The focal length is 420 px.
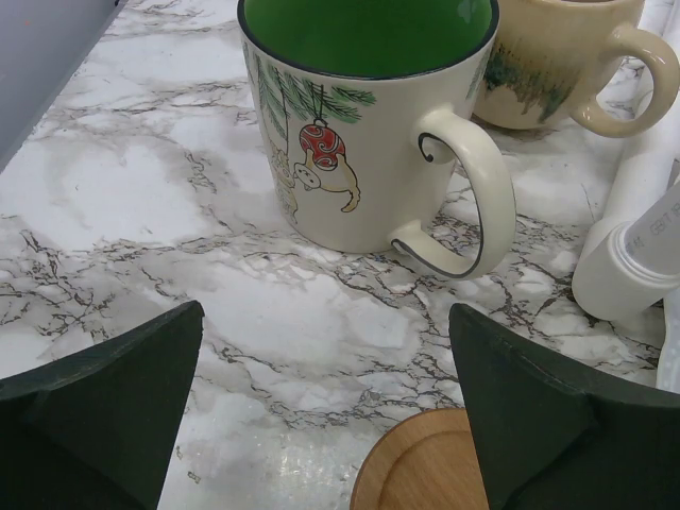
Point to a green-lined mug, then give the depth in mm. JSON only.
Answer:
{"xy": [360, 138], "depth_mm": 166}

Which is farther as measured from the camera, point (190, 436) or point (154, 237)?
point (154, 237)

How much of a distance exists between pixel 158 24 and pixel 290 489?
0.371m

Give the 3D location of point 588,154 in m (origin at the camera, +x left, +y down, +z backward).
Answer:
(-0.159, -0.069, -0.268)

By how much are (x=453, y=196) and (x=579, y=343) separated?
10.6 cm

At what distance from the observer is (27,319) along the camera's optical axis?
0.212 meters

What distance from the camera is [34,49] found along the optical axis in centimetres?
33.4

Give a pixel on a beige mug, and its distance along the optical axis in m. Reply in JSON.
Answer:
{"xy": [551, 65], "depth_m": 0.217}

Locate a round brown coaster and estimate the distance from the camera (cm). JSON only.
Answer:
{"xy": [420, 469], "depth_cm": 17.1}

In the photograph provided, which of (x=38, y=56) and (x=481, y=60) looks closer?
(x=481, y=60)

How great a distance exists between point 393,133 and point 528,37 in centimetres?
11.1

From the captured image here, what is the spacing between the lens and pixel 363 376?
0.642 feet

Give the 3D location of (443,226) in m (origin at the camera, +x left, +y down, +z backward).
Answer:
(-0.058, -0.019, -0.240)

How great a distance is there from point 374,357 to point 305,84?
4.90 inches

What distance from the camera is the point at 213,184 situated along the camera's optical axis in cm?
25.8

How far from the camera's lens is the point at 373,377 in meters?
0.195

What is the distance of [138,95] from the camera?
304 mm

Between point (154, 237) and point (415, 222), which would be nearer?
point (415, 222)

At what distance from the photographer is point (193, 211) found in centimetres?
24.7

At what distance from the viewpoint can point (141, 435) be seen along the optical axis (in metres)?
0.104
